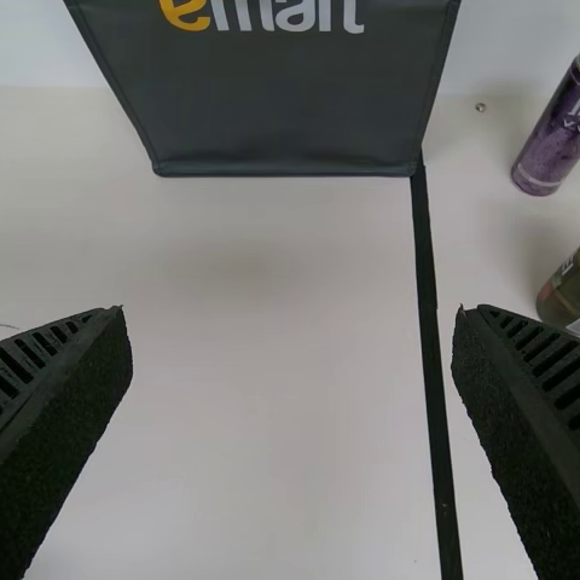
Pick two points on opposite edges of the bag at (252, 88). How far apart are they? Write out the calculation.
Physical size: about 29.1 cm
Endpoints: (111, 88), (436, 88)
Apparent size = 436 - 111 = 325 px
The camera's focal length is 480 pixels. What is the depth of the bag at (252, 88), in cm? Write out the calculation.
Depth = focal length * physical size / apparent size = 480 * 29.1 / 325 = 43.0 cm
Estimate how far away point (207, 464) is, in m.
0.404
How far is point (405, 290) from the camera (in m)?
0.478
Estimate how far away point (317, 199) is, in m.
0.522
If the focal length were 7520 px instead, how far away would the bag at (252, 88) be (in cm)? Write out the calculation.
Depth = focal length * physical size / apparent size = 7520 * 29.1 / 325 = 673.3 cm
